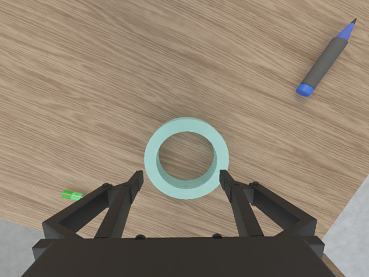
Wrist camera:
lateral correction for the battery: Left
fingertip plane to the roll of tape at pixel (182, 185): 5.7 centimeters
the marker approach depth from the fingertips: 5.8 centimeters
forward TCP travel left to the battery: 6.3 centimeters
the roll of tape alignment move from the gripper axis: 0.1 centimeters to the right, 4.2 centimeters down
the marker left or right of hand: Right
